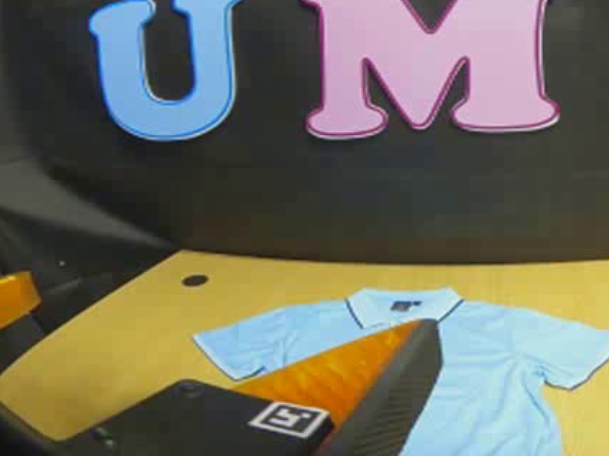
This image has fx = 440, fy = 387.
1. If you measured from the camera, would the spot at (452, 19) or the spot at (520, 397) be closer?
spot at (520, 397)
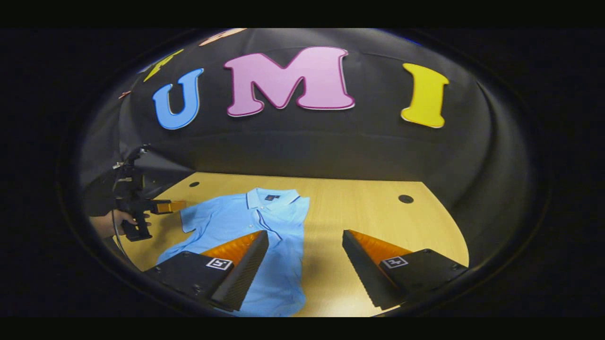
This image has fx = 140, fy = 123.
2. If you measured from the camera, would the spot at (269, 151) or the spot at (372, 221) be closer?
spot at (372, 221)
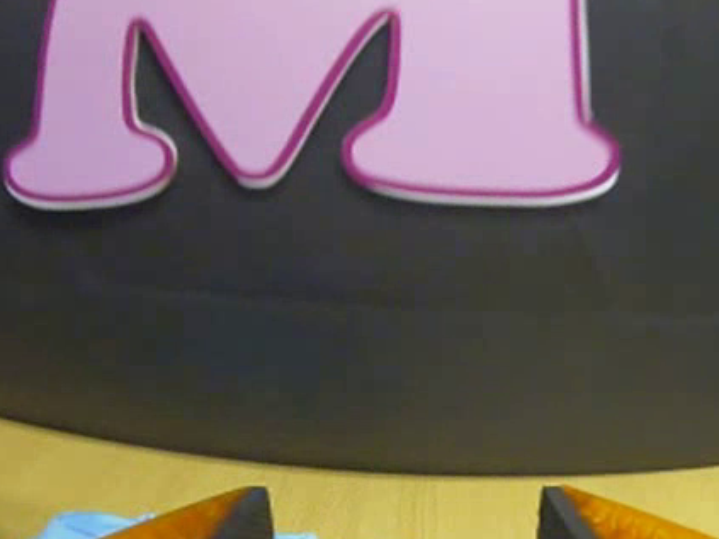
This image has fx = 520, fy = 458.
3. If you measured from the camera, would the spot at (269, 70) or the spot at (271, 448) be closer?
spot at (269, 70)
